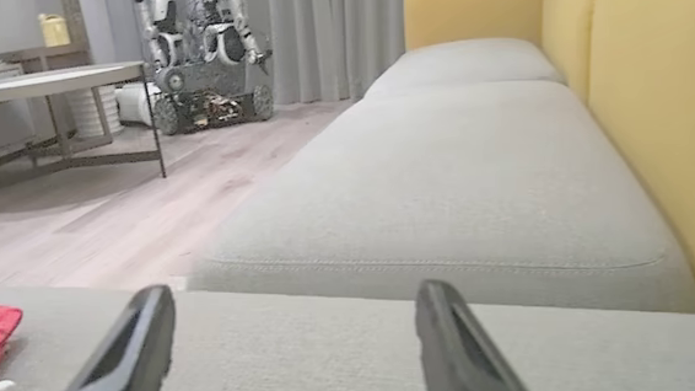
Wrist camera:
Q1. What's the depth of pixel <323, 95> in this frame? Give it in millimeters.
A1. 3945 millimeters

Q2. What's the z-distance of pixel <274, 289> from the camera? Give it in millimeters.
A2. 674 millimeters

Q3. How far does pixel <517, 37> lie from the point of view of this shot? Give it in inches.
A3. 108.3 inches

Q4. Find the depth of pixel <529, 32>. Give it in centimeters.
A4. 272.8 centimeters

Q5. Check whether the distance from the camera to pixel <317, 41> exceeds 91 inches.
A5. yes

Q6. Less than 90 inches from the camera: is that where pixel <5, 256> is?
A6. yes

